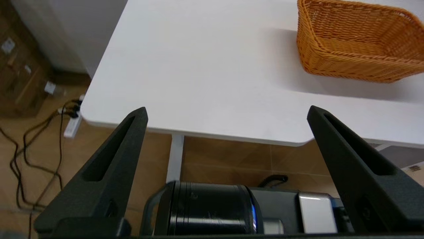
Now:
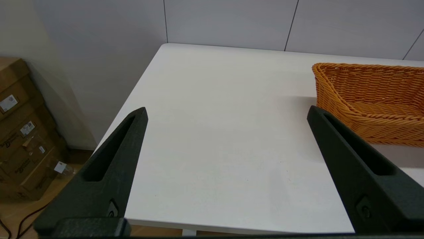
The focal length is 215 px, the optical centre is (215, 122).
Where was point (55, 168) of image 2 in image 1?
[45, 89]
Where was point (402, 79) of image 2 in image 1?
[377, 18]
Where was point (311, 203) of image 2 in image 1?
[273, 120]
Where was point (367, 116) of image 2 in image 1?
[331, 53]
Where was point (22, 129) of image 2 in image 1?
[3, 46]
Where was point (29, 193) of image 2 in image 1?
[25, 111]
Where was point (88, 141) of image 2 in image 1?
[76, 64]
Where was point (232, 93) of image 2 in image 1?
[220, 22]
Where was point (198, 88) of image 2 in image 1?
[187, 14]
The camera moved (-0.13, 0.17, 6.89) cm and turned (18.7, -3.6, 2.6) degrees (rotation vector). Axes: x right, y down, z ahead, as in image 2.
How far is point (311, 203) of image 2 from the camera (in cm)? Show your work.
Same point in image 1: (273, 120)
Lens distortion: small
With the camera's turn undone = (273, 120) rotated by (-18.7, 3.6, -2.6) degrees = (293, 190)
Shift in x = 293 - 311 = -18 px
Pixels from centre = 293 - 215 = 78 px
Depth = (focal length × move right - pixels from centre × move ahead) / shift = (215 × (-0.13) - 78 × 6.89) / (-18) = (-27.95 - 537.42) / (-18) = -565.37 / (-18) = 31.4 cm
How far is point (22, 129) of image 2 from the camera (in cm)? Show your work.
Same point in image 1: (3, 46)
Lens distortion: small
With the camera's turn undone = (3, 46) rotated by (-18.7, 3.6, -2.6) degrees = (36, 129)
Shift in x = 36 - 22 = 14 px
Pixels from centre = 36 - 215 = -179 px
Depth = (focal length × move right - pixels from centre × move ahead) / shift = (215 × (-0.13) - (-179) × 6.89) / 14 = (-27.95 - (-1233.31)) / 14 = 1205.36 / 14 = 86.1 cm
